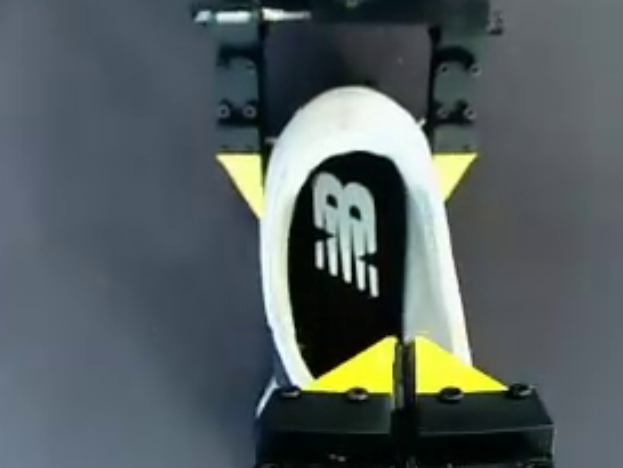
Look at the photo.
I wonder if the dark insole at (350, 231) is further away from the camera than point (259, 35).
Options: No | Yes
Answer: Yes
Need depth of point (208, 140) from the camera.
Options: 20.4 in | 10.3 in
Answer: 10.3 in
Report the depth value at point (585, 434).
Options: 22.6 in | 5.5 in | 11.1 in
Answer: 11.1 in
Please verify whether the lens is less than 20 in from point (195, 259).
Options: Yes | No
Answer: Yes
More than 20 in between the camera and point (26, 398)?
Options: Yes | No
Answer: No
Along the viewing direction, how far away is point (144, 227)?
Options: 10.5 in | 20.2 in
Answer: 10.5 in
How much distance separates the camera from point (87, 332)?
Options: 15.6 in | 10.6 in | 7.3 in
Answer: 10.6 in
